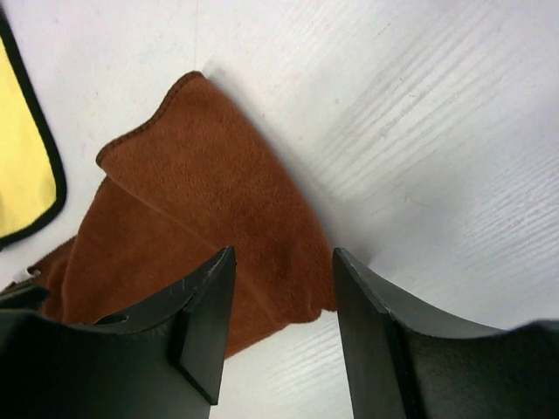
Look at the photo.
the yellow towel at pixel <31, 176> horizontal side vs hand ... Left.
the rust-brown towel at pixel <195, 185> L-R distance from jaws ... Left 53 millimetres.
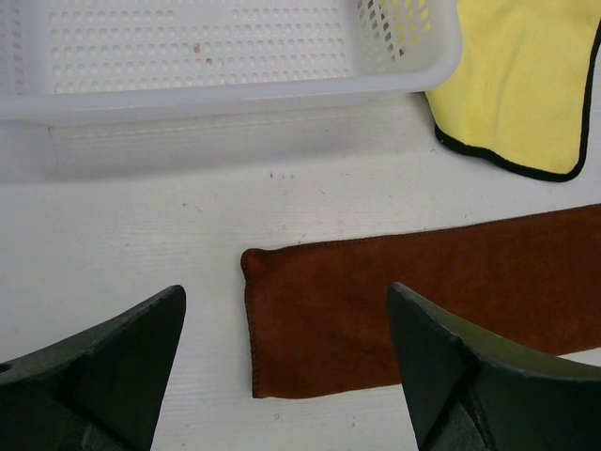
the yellow towel at pixel <512, 108> horizontal side vs hand ... Right.
the rust-brown towel at pixel <520, 277> L-R distance from jaws ... Right 213 millimetres.
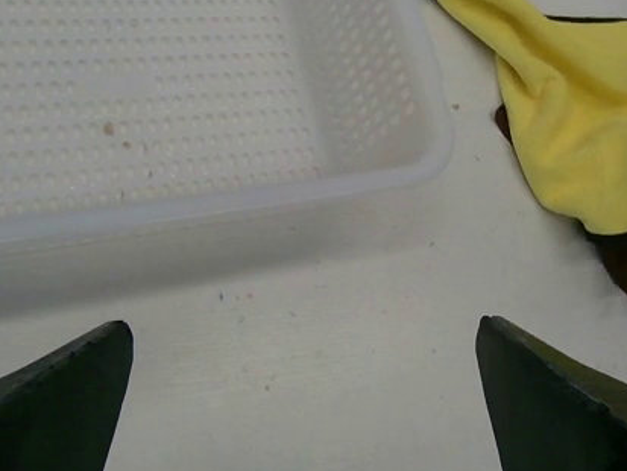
the yellow towel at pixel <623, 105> horizontal side vs hand ... Right.
